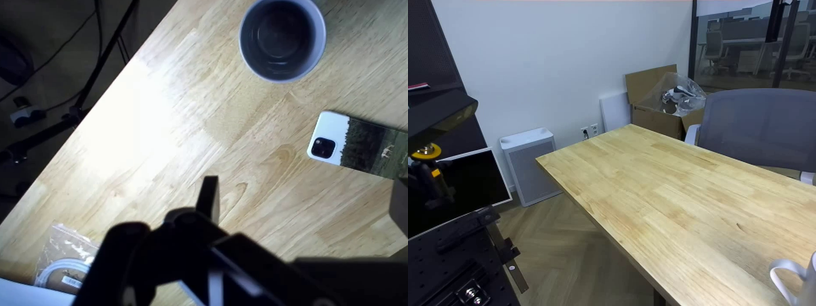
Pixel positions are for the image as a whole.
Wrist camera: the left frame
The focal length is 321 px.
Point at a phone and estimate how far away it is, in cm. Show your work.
Position in the image: (363, 145)
Edge pixels: (357, 170), (370, 121)
Size in the image = √((370 − 357)² + (170 − 121)²) = 51 px
Actual size ≈ 7.7 cm
Distance = focal length × actual size / size in the image = 321 × 7.7 / 51 = 48.5 cm
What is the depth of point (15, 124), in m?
1.187
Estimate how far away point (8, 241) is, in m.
0.600
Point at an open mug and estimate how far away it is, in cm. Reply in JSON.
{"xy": [282, 38], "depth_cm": 42.2}
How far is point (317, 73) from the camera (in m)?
0.443
